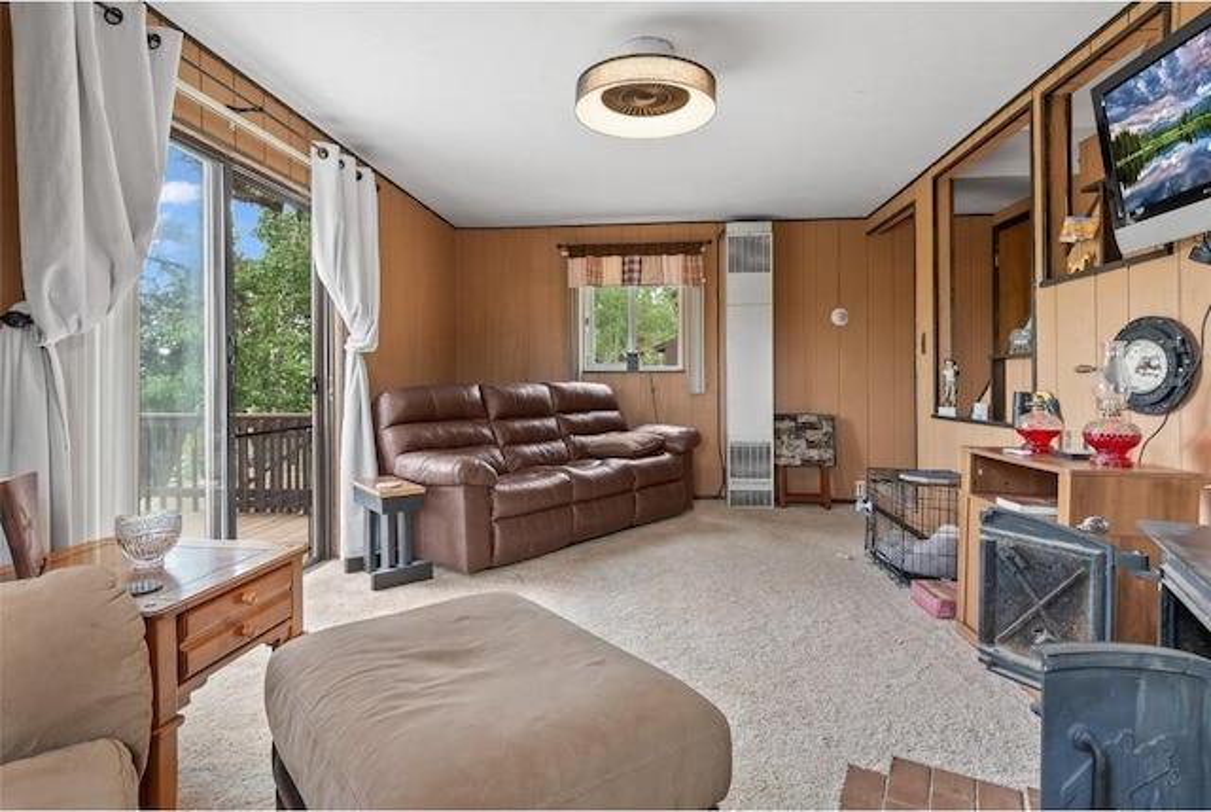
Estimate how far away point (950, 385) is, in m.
3.86
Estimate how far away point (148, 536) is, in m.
1.53
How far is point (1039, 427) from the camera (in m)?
2.43
